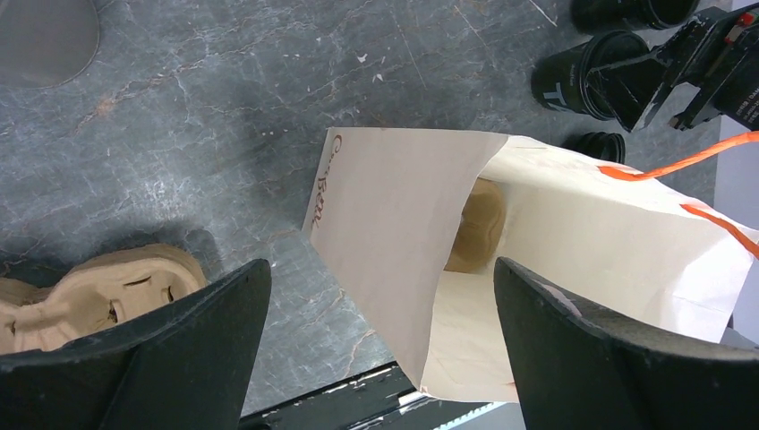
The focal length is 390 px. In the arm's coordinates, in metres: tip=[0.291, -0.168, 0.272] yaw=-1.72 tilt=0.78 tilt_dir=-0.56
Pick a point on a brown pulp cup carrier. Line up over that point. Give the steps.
Brown pulp cup carrier: pixel (54, 315)
Where the gripper would land: (286, 192)
Offset right in the image ≈ -0.175 m
Offset up in the image ≈ -0.072 m
Image right, in the arm's axes = (cos(yaw), sin(yaw)) = (cos(-1.72), sin(-1.72)) = (-0.149, -0.989)
Image up, in the arm's axes = (-sin(yaw), cos(yaw)) = (0.989, -0.149)
Move = offset right · image right + offset up · image up = -0.175 · (-0.149, -0.989) + (-0.072) · (0.989, -0.149) = (-0.045, 0.184) m
New position = tip + move = (0.291, -0.168) + (-0.045, 0.184) = (0.246, 0.016) m
Length of the move = √((-0.045)² + 0.184²) = 0.189 m
Lined up before moving (within 0.02 m)? 0.189 ≥ 0.02, so no
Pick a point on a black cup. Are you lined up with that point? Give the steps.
Black cup: pixel (562, 93)
Where the gripper would land: (286, 192)
Offset right in the image ≈ 0.290 m
Offset up in the image ≈ 0.100 m
Image right, in the arm's axes = (cos(yaw), sin(yaw)) = (cos(-1.72), sin(-1.72)) = (-0.149, -0.989)
Image up, in the arm's axes = (-sin(yaw), cos(yaw)) = (0.989, -0.149)
Move = offset right · image right + offset up · image up = 0.290 · (-0.149, -0.989) + 0.100 · (0.989, -0.149) = (0.056, -0.302) m
New position = tip + move = (0.291, -0.168) + (0.056, -0.302) = (0.347, -0.470) m
Length of the move = √(0.056² + (-0.302)²) = 0.307 m
Lined up (within 0.02 m)? 0.307 ≥ 0.02, so no
